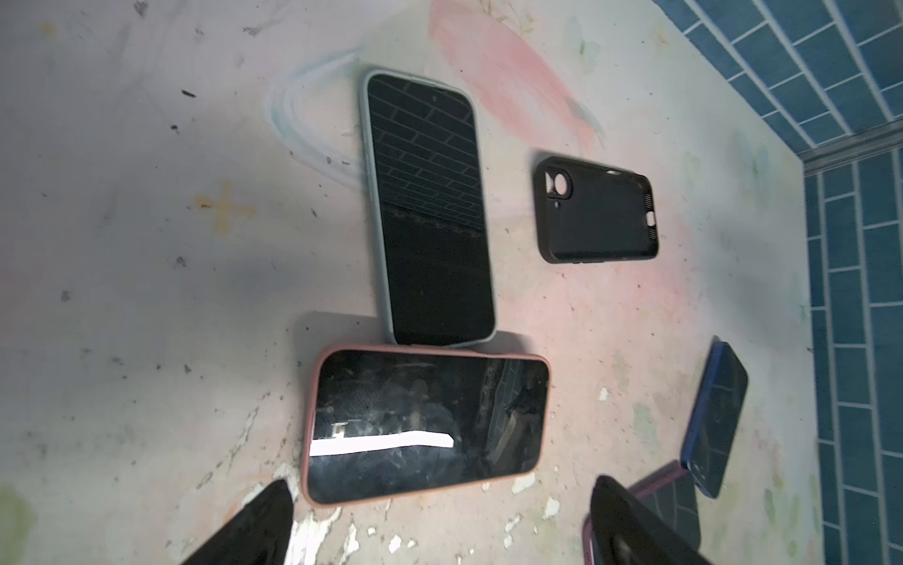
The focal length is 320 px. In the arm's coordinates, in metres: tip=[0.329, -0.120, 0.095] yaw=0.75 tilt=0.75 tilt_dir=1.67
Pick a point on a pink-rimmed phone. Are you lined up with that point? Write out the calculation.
Pink-rimmed phone: at (425, 421)
Where the gripper would land if it went straight down: (364, 433)
Offset right in the picture ≈ 0.034 m
Offset up in the picture ≈ 0.001 m
Picture right, in the arm's axes = (cos(yaw), sin(yaw)) = (cos(0.75), sin(0.75)) = (0.732, 0.682)
Picture up, in the arm's axes = (-sin(yaw), cos(yaw)) = (-0.682, 0.732)
Move = offset right × picture right + offset up × picture up = 0.034 × (0.732, 0.682) + 0.001 × (-0.682, 0.732) = (0.024, 0.024) m
Goal = tip + move = (0.329, -0.120) + (0.024, 0.024) = (0.353, -0.096) m
Distance to move = √(0.024² + 0.024²) = 0.034 m
Lined up (within 0.02 m)? 0.034 ≥ 0.02, so no
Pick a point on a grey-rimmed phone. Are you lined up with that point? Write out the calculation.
Grey-rimmed phone: at (430, 211)
Where the gripper would land if it went straight down: (364, 433)
Offset right in the picture ≈ 0.036 m
Offset up in the picture ≈ 0.113 m
Picture right, in the arm's axes = (cos(yaw), sin(yaw)) = (cos(0.75), sin(0.75)) = (0.732, 0.682)
Picture up, in the arm's axes = (-sin(yaw), cos(yaw)) = (-0.682, 0.732)
Move = offset right × picture right + offset up × picture up = 0.036 × (0.732, 0.682) + 0.113 × (-0.682, 0.732) = (-0.051, 0.107) m
Goal = tip + move = (0.329, -0.120) + (-0.051, 0.107) = (0.278, -0.013) m
Distance to move = √((-0.051)² + 0.107²) = 0.119 m
Lined up (within 0.02 m)? 0.119 ≥ 0.02, so no
